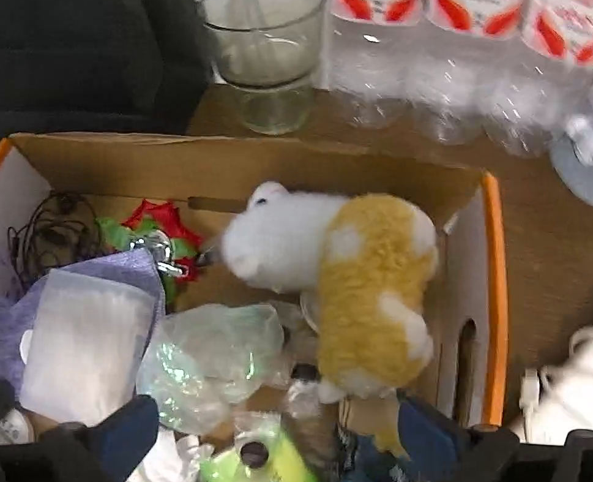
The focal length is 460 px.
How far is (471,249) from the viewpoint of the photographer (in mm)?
242

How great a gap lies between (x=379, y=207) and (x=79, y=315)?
168 millimetres

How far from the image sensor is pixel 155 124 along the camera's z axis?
0.998 ft

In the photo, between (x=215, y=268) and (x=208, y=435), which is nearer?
(x=208, y=435)

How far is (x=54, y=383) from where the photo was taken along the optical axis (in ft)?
0.715

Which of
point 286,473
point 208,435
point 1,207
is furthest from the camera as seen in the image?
point 1,207

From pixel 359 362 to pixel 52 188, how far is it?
0.280 meters

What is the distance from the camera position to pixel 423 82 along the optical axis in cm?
31.4

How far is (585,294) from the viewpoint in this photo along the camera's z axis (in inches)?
10.79

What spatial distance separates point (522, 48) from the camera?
25.0 cm

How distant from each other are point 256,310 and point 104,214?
0.544 feet

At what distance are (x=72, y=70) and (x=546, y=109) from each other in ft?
1.113

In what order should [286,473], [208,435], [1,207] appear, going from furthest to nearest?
[1,207] → [208,435] → [286,473]

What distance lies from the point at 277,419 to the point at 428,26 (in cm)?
25.0

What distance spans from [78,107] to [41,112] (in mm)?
41

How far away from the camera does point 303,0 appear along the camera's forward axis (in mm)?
301

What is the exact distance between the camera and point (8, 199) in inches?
11.30

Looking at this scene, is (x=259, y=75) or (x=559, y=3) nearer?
(x=559, y=3)

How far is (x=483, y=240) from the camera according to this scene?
0.749ft

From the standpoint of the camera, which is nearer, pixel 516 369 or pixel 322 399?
pixel 322 399

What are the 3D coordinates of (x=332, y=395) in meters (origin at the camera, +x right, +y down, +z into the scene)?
(0.019, 0.077, 0.220)

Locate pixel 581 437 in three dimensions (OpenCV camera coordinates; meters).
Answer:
(0.062, 0.040, 0.078)

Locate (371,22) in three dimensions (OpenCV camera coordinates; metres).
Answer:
(0.047, -0.138, 0.262)
